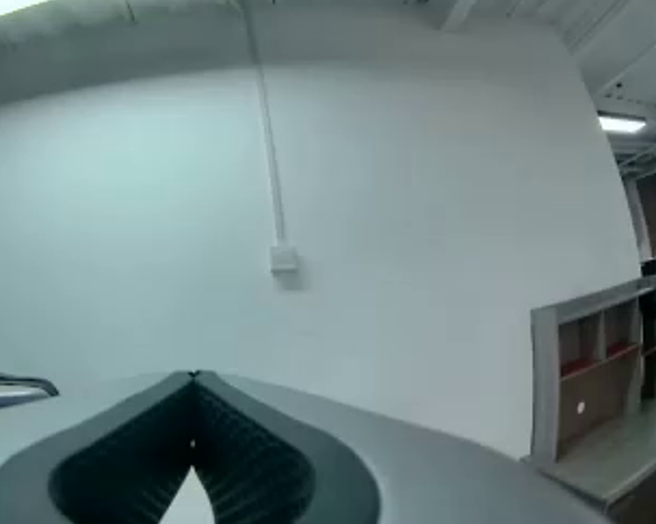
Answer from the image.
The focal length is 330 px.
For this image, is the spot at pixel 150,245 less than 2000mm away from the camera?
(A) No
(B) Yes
B
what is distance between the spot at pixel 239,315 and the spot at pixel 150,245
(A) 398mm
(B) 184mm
A
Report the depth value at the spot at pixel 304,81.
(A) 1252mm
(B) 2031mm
A
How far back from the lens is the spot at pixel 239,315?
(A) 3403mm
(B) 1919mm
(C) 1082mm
C
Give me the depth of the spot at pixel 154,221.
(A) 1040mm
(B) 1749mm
A
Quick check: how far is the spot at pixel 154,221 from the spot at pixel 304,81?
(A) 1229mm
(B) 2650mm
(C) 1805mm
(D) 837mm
D
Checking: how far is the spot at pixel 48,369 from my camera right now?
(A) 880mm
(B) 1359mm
A
